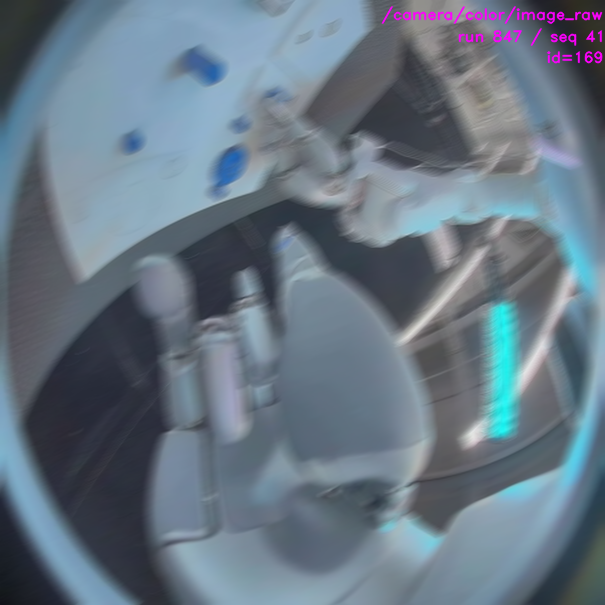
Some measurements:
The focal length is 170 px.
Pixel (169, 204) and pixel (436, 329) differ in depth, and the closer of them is pixel (169, 204).
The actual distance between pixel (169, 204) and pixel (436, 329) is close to 297 centimeters.
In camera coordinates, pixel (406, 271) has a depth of 102 centimeters.
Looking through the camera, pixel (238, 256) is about 98 centimeters away.
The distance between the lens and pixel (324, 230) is 106 centimeters.
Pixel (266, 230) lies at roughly 110 centimeters from the camera.
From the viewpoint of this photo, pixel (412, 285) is 104 centimeters away.
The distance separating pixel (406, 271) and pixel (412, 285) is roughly 10 centimeters.
